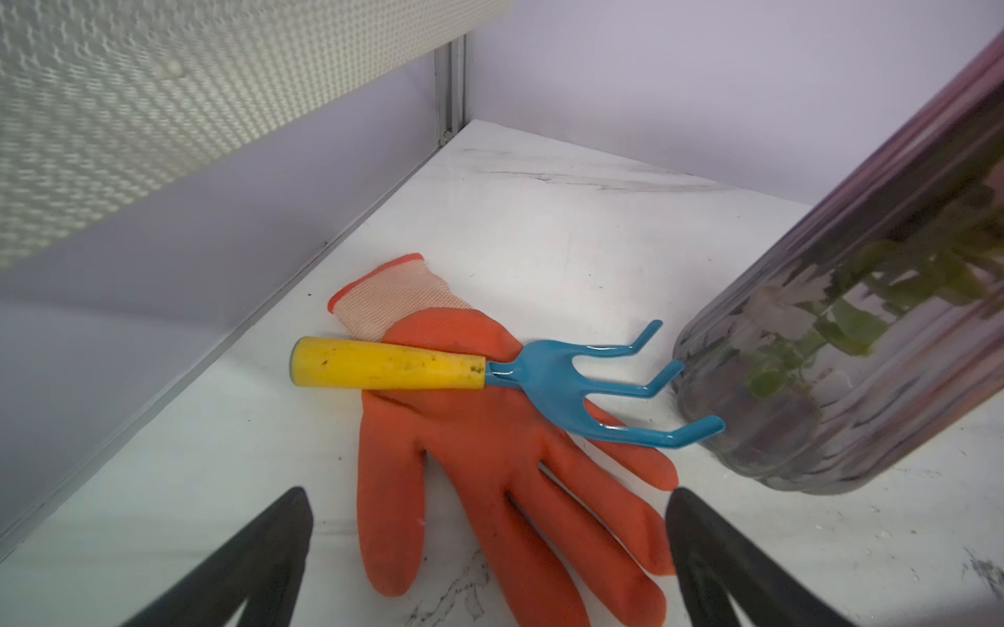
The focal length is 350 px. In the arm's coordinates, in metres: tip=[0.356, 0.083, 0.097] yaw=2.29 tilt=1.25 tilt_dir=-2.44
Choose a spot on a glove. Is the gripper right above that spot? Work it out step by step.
Glove: at (489, 461)
Going straight down, the gripper lands at: (482, 573)
Error right in the picture ≈ 0.002 m
Error up in the picture ≈ 0.037 m
Picture right, in the arm's axes = (cos(yaw), sin(yaw)) = (cos(2.29), sin(2.29)) = (-0.659, 0.752)
Picture up, in the arm's axes = (-sin(yaw), cos(yaw)) = (-0.752, -0.659)
Move = error right * picture right + error up * picture up = 0.002 * (-0.659, 0.752) + 0.037 * (-0.752, -0.659) = (-0.029, -0.023) m
New position = tip + move = (0.356, 0.083) + (-0.029, -0.023) = (0.327, 0.060) m
Length of the move = sqrt((-0.029)^2 + (-0.023)^2) = 0.037 m
Lined up (within 0.02 m)? 0.037 >= 0.02, so no
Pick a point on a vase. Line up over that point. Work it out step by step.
Vase: at (847, 336)
Going straight down, the gripper lands at: (482, 573)
Error right in the picture ≈ 0.126 m
Error up in the picture ≈ 0.052 m
Picture right, in the arm's axes = (cos(yaw), sin(yaw)) = (cos(2.29), sin(2.29)) = (-0.659, 0.752)
Picture up, in the arm's axes = (-sin(yaw), cos(yaw)) = (-0.752, -0.659)
Move = error right * picture right + error up * picture up = 0.126 * (-0.659, 0.752) + 0.052 * (-0.752, -0.659) = (-0.122, 0.060) m
New position = tip + move = (0.356, 0.083) + (-0.122, 0.060) = (0.234, 0.143) m
Length of the move = sqrt((-0.122)^2 + 0.060^2) = 0.136 m
Lined up to begin with (within 0.02 m)? 0.136 >= 0.02, so no
